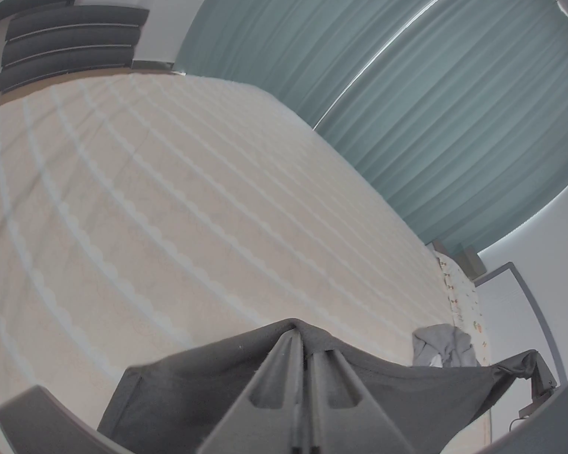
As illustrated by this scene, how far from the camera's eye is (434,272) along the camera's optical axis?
84.8 cm

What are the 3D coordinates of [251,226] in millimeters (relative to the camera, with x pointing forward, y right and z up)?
(344, -58, 1)

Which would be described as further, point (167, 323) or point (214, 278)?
point (214, 278)

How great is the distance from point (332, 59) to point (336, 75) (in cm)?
11.7

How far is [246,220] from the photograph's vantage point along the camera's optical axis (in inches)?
13.62

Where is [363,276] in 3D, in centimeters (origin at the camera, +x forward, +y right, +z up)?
(44.2, 19.5, -12.4)

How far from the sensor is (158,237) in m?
0.238

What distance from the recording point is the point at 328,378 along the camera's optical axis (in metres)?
0.056

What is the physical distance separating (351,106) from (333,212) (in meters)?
1.033

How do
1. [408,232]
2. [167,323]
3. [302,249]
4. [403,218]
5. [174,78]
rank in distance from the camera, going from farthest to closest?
[403,218] > [408,232] > [174,78] > [302,249] > [167,323]

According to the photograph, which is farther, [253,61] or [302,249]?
[253,61]

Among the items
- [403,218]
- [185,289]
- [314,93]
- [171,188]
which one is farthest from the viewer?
[403,218]

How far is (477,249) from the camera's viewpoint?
1153 mm

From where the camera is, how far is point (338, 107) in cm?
118.2

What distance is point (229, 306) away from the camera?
23.8 cm

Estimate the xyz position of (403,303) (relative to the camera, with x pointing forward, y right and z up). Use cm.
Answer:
(47.7, 35.1, -22.7)

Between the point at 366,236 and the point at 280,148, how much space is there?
1.321 feet

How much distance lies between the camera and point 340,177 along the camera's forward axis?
79.0 centimetres

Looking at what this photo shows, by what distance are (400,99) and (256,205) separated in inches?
50.16

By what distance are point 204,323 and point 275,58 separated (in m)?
1.674

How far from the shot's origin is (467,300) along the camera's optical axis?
0.687 metres

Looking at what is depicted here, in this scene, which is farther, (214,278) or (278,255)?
(278,255)

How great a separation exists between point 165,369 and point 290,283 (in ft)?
0.714
